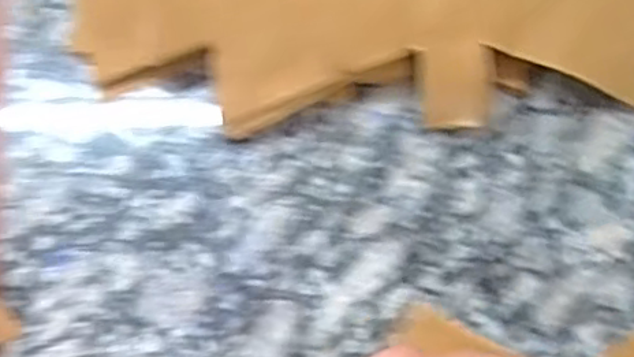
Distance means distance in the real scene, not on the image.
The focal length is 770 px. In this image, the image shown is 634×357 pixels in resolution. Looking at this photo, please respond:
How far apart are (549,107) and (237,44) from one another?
121mm

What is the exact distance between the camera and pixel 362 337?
27.3cm

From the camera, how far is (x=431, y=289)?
0.907 ft

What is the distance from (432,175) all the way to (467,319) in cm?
5.3

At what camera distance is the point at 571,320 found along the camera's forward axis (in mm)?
275

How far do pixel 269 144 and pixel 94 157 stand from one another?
0.211ft

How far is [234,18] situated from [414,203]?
0.304ft

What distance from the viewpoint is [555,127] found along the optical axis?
291 mm

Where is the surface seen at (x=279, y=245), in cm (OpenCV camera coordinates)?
(-1.3, 2.4, 27.9)

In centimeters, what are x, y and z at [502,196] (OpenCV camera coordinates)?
(6.8, 0.6, 28.5)

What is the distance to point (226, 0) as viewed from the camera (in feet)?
0.877

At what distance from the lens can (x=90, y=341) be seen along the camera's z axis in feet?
0.889

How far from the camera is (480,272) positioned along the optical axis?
0.913 feet

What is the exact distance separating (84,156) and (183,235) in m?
0.048

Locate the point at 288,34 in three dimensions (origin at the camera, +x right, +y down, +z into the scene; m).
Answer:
(-0.010, -0.051, 0.270)

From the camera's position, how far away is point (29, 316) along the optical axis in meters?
0.272

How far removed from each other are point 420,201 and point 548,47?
0.238ft

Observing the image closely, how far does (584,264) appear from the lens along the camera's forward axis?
27.9 centimetres
